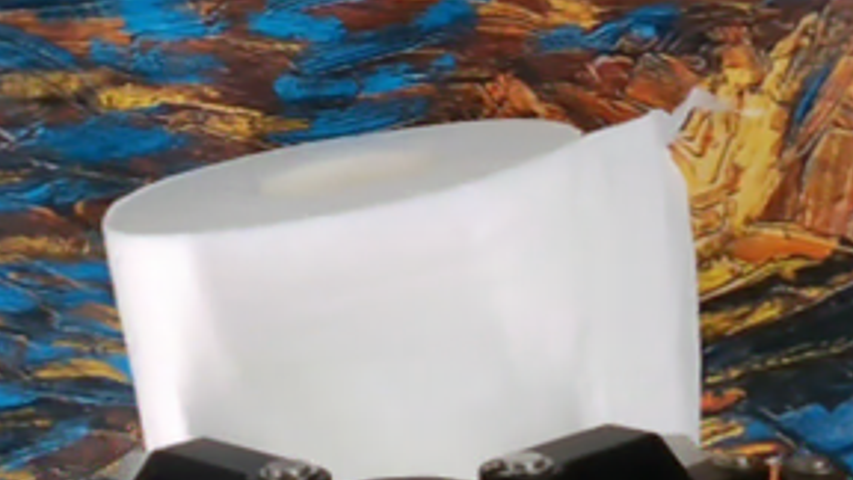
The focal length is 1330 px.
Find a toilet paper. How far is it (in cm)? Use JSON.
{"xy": [407, 294], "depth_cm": 25.9}
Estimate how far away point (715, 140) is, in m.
0.351
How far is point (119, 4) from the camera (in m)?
0.354
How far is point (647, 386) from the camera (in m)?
0.291
